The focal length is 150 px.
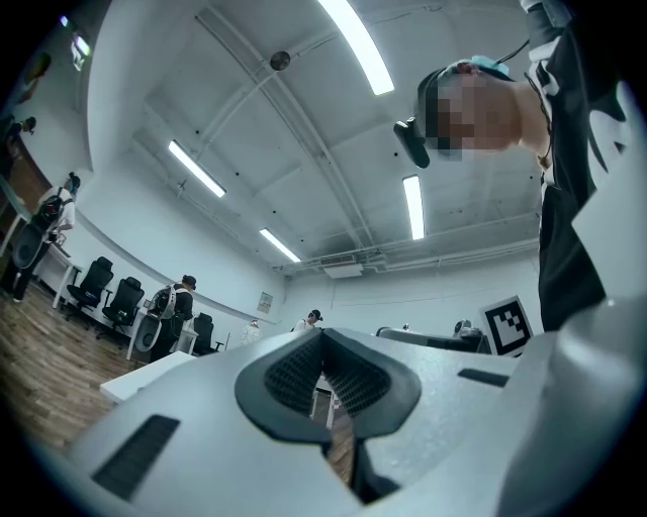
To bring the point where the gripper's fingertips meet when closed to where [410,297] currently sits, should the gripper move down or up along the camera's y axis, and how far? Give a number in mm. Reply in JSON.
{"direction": "down", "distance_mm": 861}

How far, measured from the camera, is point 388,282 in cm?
337.8

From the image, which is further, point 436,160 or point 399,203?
point 399,203

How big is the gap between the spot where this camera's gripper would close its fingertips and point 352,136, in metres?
2.44

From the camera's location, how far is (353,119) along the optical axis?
1592 millimetres

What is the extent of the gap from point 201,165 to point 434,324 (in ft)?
17.63

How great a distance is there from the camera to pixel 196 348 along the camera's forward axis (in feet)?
6.85

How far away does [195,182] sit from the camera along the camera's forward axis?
2.36 metres

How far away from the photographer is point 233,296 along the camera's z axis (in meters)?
3.31

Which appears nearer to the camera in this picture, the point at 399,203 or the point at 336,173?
the point at 336,173

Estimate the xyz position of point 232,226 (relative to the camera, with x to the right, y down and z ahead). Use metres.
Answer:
(-2.067, -0.663, 3.198)

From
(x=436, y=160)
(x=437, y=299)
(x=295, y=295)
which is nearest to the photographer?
(x=436, y=160)

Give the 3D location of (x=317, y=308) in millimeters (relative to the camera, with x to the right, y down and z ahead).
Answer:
(-91, 1429, 3928)

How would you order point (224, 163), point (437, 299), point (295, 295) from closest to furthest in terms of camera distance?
point (224, 163) → point (437, 299) → point (295, 295)

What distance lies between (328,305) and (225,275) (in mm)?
2639

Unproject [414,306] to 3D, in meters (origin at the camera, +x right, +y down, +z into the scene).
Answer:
(1.963, 1.079, 2.806)

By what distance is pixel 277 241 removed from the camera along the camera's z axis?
294.2cm

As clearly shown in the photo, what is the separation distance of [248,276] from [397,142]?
166.61 inches

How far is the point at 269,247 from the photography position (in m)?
4.06

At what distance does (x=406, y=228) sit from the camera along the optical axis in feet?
10.06

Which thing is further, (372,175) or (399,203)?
(399,203)

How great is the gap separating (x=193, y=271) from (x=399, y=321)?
441.6cm

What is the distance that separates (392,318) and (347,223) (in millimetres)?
2220

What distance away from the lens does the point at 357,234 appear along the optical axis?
3.11 meters

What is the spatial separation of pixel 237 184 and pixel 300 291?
331.8 cm

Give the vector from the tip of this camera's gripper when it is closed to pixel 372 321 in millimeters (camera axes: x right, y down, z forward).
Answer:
(1117, 1412, 2981)

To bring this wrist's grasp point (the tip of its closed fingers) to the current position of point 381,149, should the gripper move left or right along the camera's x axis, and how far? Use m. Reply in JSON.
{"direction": "right", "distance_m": 0.871}
